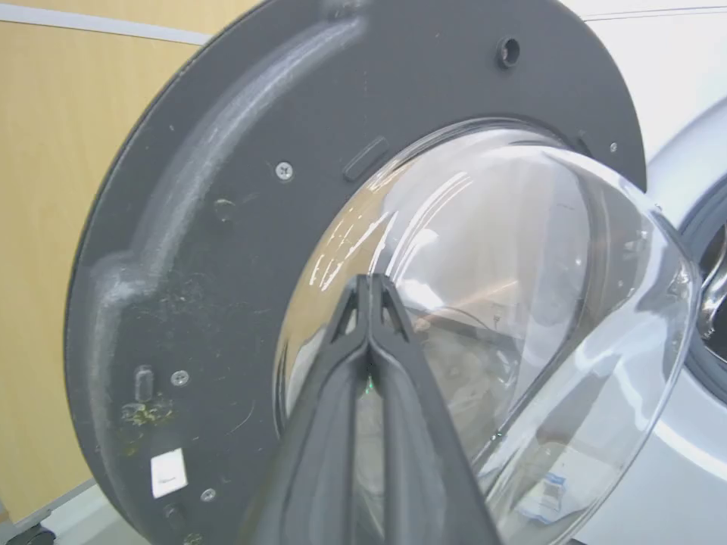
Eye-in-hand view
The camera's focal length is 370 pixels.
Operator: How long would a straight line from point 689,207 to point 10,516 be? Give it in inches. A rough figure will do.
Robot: 39
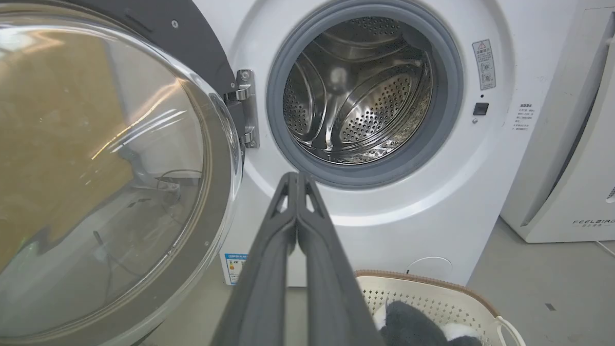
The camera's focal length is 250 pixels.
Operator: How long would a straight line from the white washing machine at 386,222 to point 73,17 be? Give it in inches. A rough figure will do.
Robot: 22
